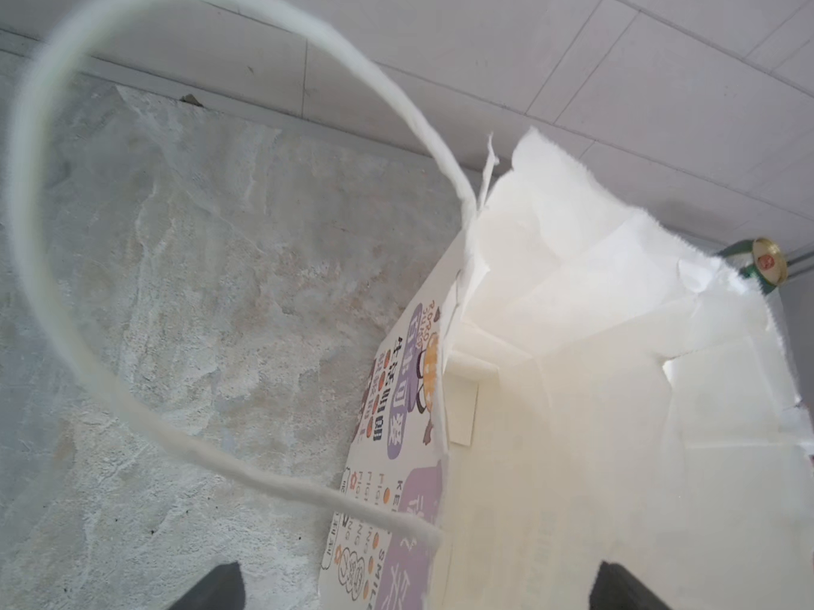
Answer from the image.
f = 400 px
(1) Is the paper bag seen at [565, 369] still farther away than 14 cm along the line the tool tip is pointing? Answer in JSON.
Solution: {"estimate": true}
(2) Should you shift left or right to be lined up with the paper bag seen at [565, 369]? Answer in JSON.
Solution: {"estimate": "right"}
